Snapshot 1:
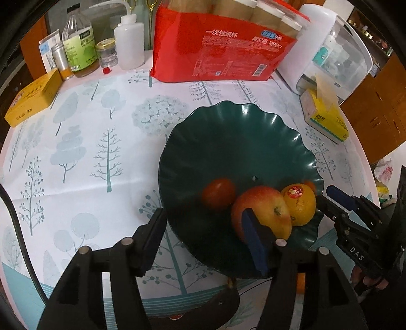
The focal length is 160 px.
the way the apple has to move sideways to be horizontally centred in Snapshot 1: left.
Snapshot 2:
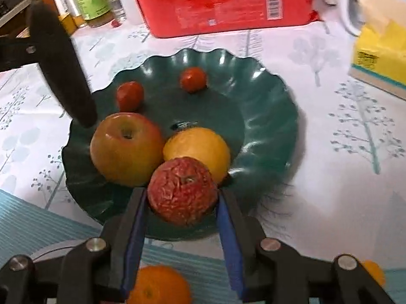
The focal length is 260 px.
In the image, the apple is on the left.
